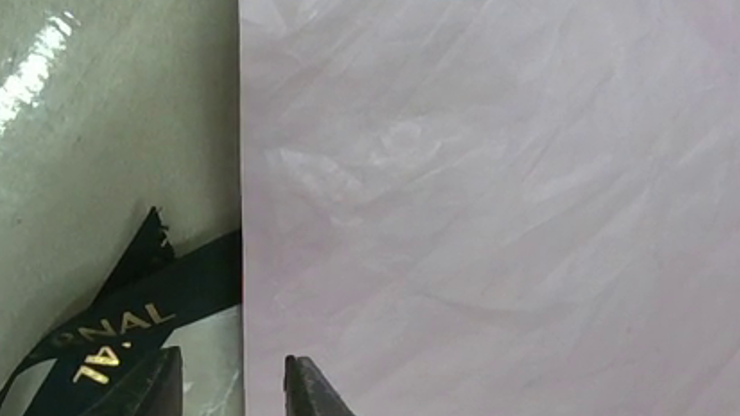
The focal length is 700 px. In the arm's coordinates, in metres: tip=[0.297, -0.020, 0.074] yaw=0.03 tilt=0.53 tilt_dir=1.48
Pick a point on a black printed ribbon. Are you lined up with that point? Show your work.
Black printed ribbon: pixel (158, 291)
Spot straight below the gripper: (227, 277)
Error right in the picture ≈ -0.019 m
Error up in the picture ≈ -0.001 m
Picture right, in the arm's axes = (cos(yaw), sin(yaw)) = (cos(0.03), sin(0.03)) = (1.000, 0.030)
Picture up, in the arm's axes = (-sin(yaw), cos(yaw)) = (-0.030, 1.000)
Move = error right × picture right + error up × picture up = -0.019 × (1.000, 0.030) + (-0.001) × (-0.030, 1.000) = (-0.019, -0.002) m
New position = tip + move = (0.297, -0.020) + (-0.019, -0.002) = (0.278, -0.022) m
Distance to move = √((-0.019)² + (-0.002)²) = 0.019 m
Lined up (within 0.02 m)? 0.019 < 0.02, so yes
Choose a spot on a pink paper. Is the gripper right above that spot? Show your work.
Pink paper: pixel (540, 112)
Spot straight below the gripper: (227, 277)
Error right in the picture ≈ 0.083 m
Error up in the picture ≈ 0.048 m
Picture right, in the arm's axes = (cos(yaw), sin(yaw)) = (cos(0.03), sin(0.03)) = (1.000, 0.030)
Picture up, in the arm's axes = (-sin(yaw), cos(yaw)) = (-0.030, 1.000)
Move = error right × picture right + error up × picture up = 0.083 × (1.000, 0.030) + 0.048 × (-0.030, 1.000) = (0.082, 0.050) m
New position = tip + move = (0.297, -0.020) + (0.082, 0.050) = (0.379, 0.030) m
Distance to move = √(0.082² + 0.050²) = 0.096 m
Lined up (within 0.02 m)? 0.096 ≥ 0.02, so no
